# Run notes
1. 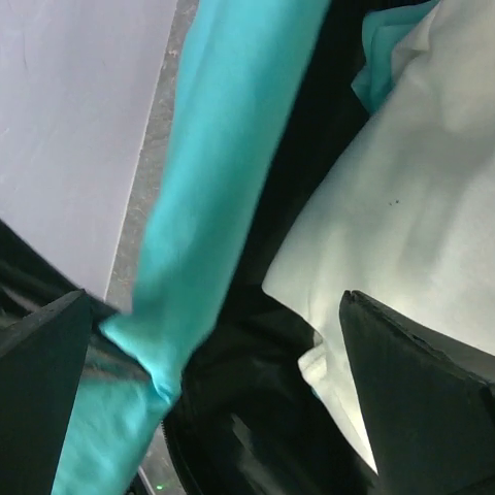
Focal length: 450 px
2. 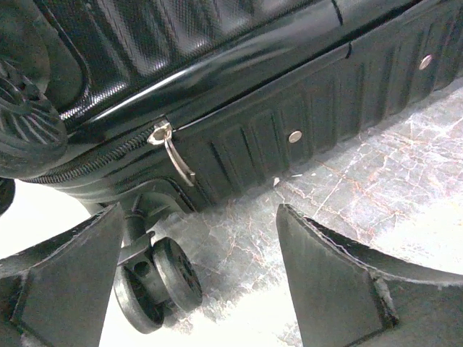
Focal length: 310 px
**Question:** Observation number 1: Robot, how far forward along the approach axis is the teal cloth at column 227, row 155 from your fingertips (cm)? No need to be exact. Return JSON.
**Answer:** {"result_cm": 3}

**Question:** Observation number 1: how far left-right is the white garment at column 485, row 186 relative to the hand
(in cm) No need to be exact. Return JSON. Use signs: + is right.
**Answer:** {"right_cm": 10}

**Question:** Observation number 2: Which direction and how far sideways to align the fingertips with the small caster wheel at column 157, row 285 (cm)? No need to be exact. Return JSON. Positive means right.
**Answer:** {"right_cm": -3}

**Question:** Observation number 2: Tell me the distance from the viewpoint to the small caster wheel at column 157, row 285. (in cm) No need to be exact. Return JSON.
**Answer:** {"result_cm": 20}

